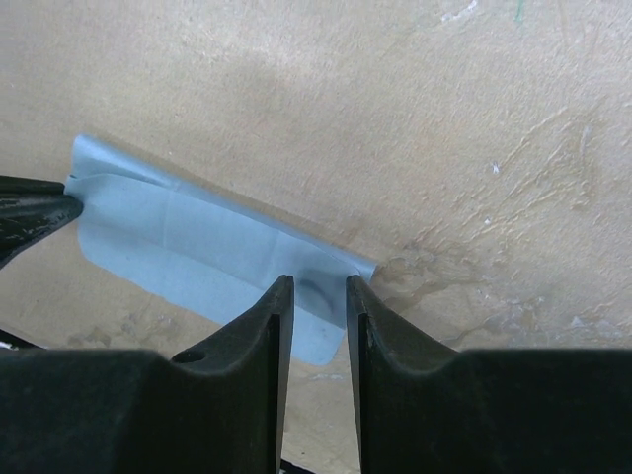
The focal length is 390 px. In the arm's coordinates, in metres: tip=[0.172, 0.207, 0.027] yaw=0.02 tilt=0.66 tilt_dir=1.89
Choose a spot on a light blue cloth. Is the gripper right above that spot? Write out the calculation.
Light blue cloth: pixel (196, 249)
Spot straight below the gripper: (328, 269)
Offset right in the image ~ -0.061 m
Offset up in the image ~ 0.006 m
Image right, in the arm's axes = (cos(yaw), sin(yaw)) = (cos(0.02), sin(0.02)) = (1.000, 0.020)
Image up, in the arm's axes = (-sin(yaw), cos(yaw)) = (-0.020, 1.000)
Move = offset right * image right + offset up * image up = -0.061 * (1.000, 0.020) + 0.006 * (-0.020, 1.000) = (-0.061, 0.005) m
Target = tip + move = (0.172, 0.207) + (-0.061, 0.005) = (0.111, 0.212) m
Length of the move = sqrt((-0.061)**2 + 0.005**2) = 0.061 m
Lined up (within 0.02 m)? 0.061 >= 0.02, so no
